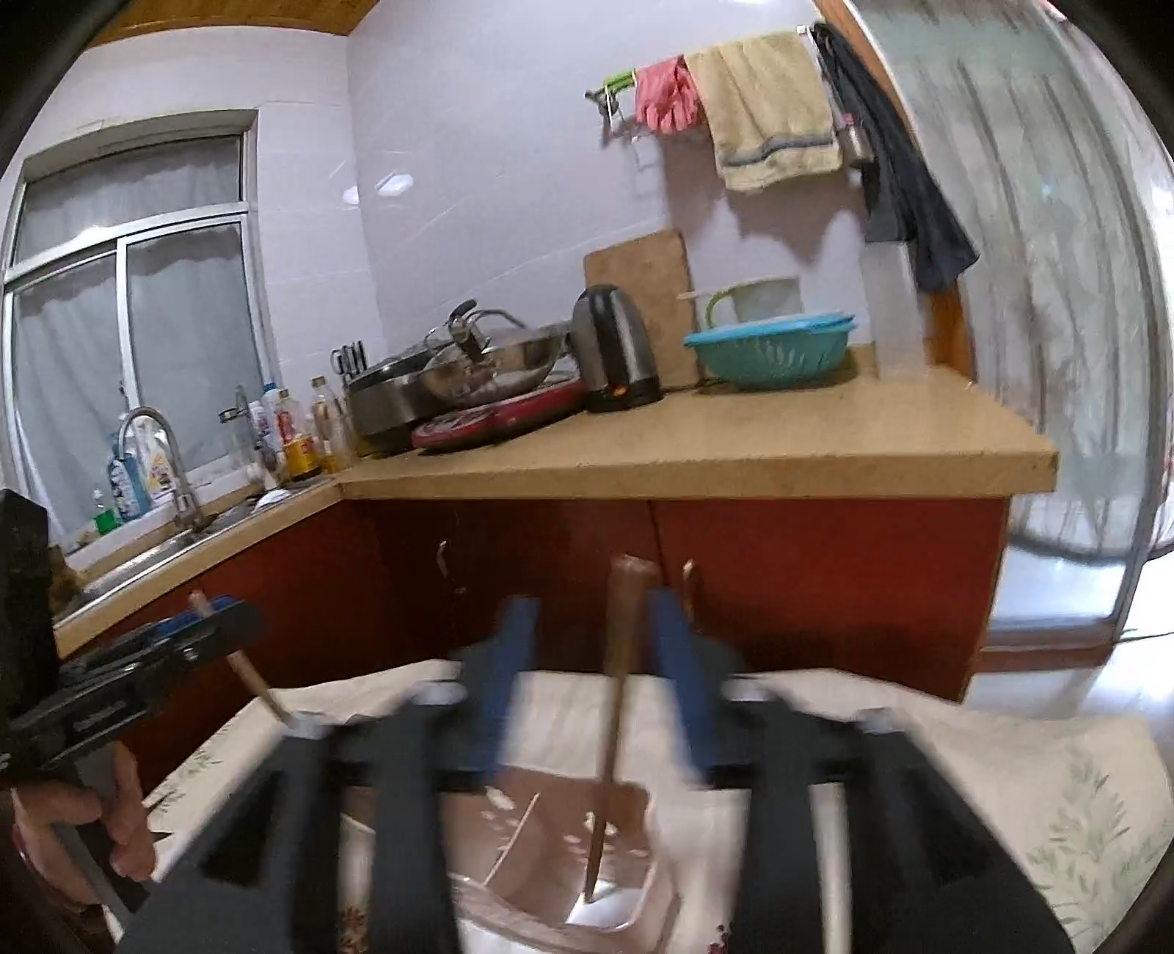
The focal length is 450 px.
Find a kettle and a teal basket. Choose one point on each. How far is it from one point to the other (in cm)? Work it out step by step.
Kettle: pixel (609, 336), depth ≈ 72.7 cm
Teal basket: pixel (776, 352), depth ≈ 60.6 cm
Gap in the image plane ≈ 25.1 cm
Depth gap = 72.7 - 60.6 = 12.1 cm
Straight-line distance = sqrt(gap in the image plane^2 + depth gap^2) = sqrt(25.1^2 + 12.1^2) = 27.9 cm
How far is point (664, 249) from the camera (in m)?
0.86
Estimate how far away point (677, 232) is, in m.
0.84
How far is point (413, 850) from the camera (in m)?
0.04
